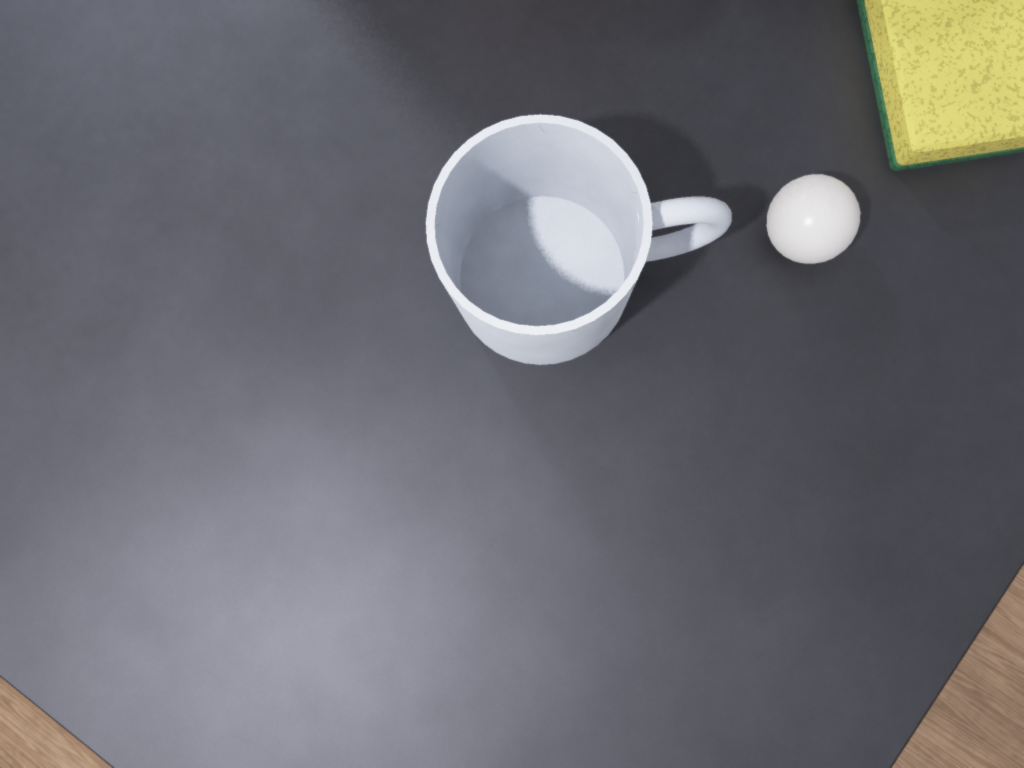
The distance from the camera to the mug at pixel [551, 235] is 36.0 cm.
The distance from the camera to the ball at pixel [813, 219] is 32.2 cm.
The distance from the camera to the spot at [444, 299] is 36.4 cm.
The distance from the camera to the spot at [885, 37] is 34.5 cm.
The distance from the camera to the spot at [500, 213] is 36.2 cm.
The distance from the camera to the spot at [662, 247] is 33.6 cm.
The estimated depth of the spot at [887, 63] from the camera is 34.7 cm.
